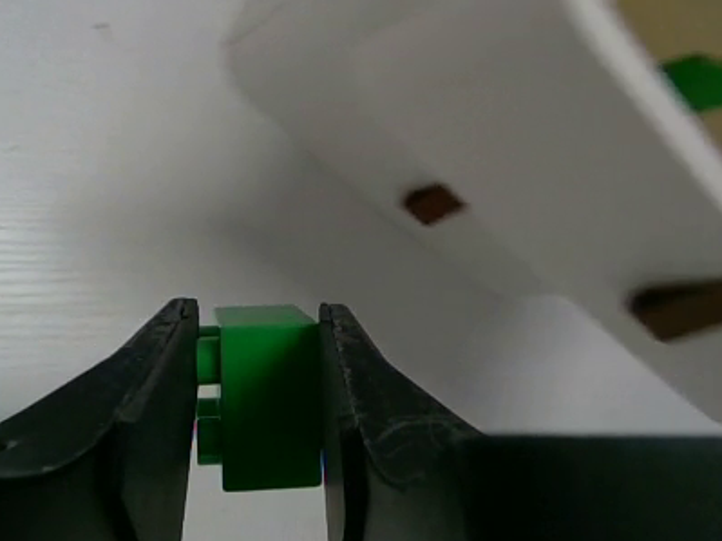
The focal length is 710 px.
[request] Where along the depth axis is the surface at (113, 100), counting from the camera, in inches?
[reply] About 12.6 inches.
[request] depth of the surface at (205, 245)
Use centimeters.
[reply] About 34.5 centimeters.
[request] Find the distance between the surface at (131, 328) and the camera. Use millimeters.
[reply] About 317 millimeters.
